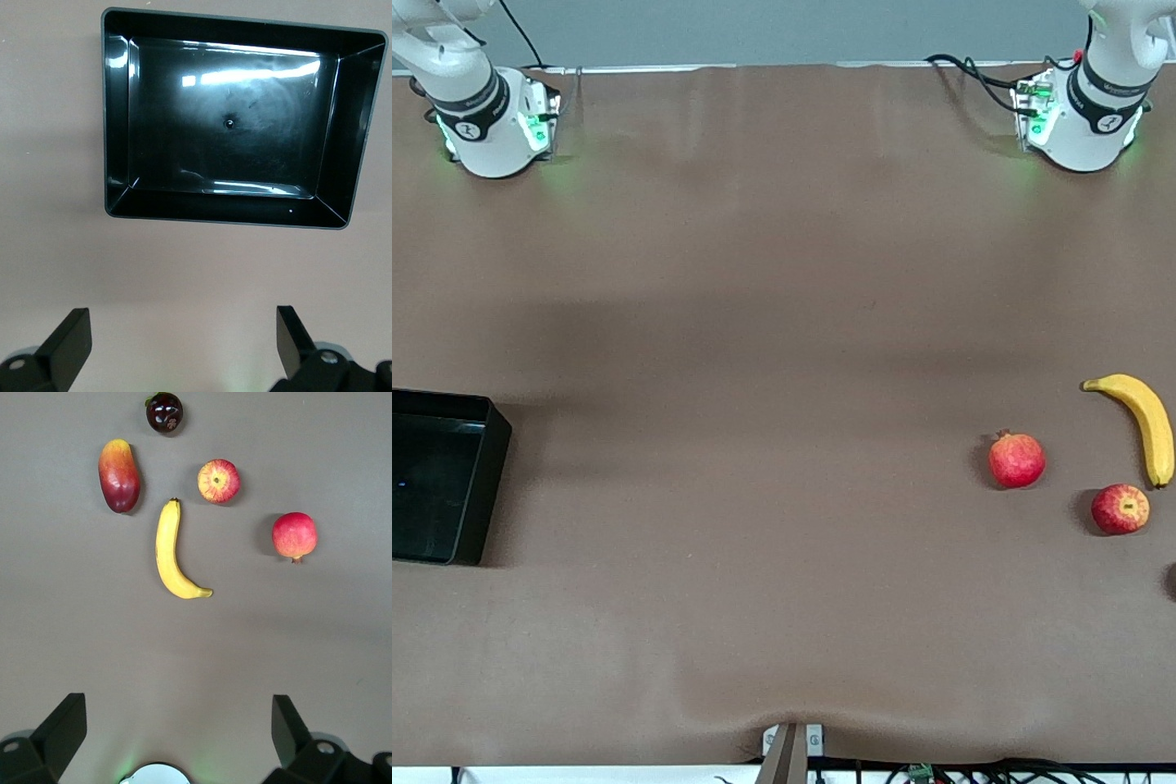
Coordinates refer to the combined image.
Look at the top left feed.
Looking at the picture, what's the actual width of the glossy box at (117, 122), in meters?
0.327 m.
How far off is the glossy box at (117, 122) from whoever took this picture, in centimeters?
42.1 cm.
